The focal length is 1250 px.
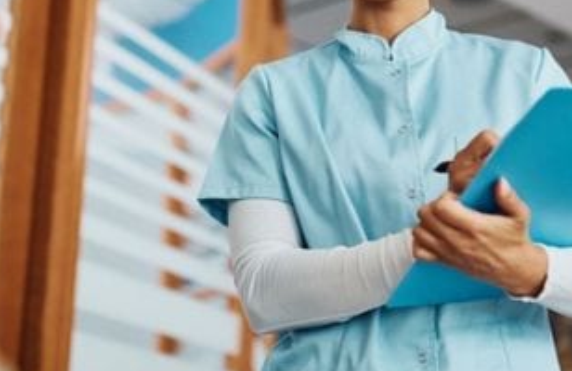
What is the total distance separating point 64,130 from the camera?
129 inches

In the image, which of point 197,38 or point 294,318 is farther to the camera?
point 197,38

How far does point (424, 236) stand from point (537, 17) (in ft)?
15.7

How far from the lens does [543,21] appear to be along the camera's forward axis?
5.87 metres

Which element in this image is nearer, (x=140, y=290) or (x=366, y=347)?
(x=366, y=347)

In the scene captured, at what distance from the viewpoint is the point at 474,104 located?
1.40 metres

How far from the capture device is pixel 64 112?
129 inches

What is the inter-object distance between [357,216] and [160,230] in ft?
8.11

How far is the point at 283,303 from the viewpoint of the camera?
4.25 feet

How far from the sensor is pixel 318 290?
1.27 meters

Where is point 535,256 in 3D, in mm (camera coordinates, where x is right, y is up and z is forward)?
(236, -67, 1204)

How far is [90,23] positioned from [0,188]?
1.78ft

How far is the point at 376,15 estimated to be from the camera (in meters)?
1.51

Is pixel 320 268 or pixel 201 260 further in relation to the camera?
pixel 201 260

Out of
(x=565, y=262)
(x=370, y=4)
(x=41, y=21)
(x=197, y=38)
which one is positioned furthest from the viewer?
(x=197, y=38)

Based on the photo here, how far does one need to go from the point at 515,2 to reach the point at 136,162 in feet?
8.16

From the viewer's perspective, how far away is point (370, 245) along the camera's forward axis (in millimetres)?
1246

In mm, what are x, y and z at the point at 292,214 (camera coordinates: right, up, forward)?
(7, -32, 1401)

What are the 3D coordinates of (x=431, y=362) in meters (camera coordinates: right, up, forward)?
(0.15, -0.18, 1.28)

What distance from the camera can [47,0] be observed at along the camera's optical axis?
338 cm

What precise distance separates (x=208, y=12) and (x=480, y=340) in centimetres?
374

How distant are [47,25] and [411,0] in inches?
80.3

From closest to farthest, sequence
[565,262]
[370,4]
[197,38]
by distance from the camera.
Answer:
[565,262] < [370,4] < [197,38]
